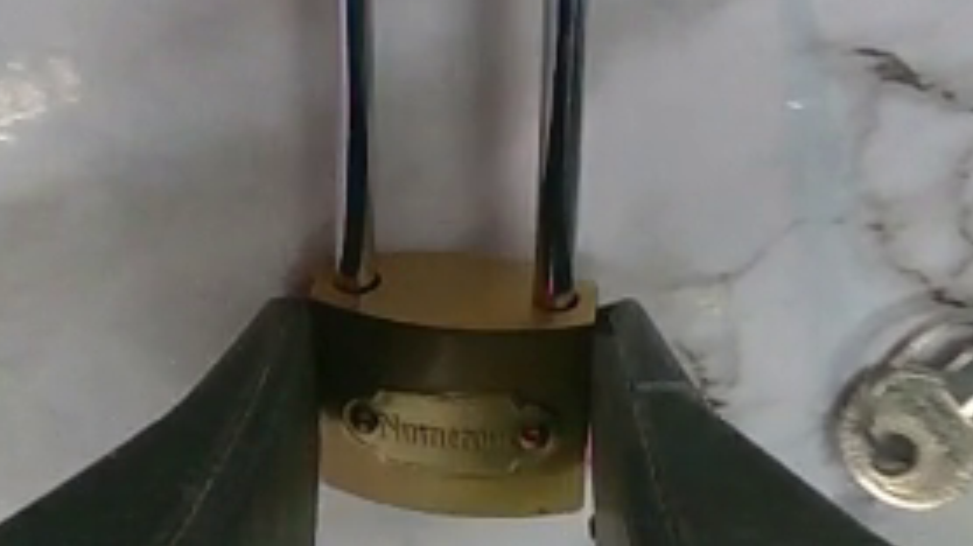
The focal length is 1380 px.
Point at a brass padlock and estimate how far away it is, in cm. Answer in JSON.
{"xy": [453, 351], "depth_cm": 14.0}
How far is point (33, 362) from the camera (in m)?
0.149
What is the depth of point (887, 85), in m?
0.151
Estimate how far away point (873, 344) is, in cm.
16.7
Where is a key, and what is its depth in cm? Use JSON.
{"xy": [918, 418], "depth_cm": 16.9}
